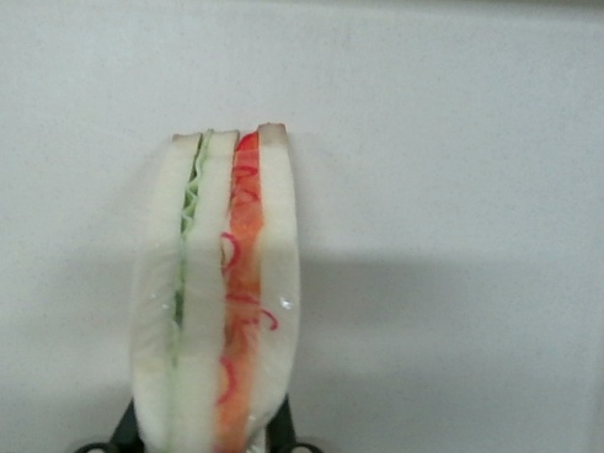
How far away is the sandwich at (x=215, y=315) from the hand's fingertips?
2 in.

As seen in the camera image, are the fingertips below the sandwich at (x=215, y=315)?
Yes.

